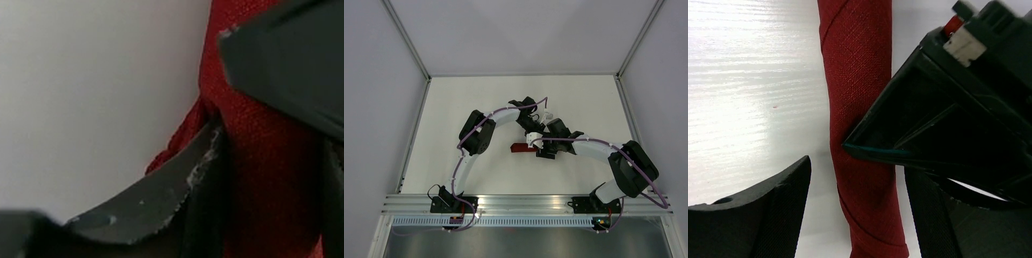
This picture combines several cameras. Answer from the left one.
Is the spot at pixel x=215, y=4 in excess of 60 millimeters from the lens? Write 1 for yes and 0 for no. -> 1
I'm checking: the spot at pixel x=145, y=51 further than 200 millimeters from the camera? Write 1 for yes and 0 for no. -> 0
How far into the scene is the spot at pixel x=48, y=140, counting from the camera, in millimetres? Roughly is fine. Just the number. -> 128
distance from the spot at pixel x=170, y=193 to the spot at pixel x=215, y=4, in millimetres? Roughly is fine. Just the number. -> 59
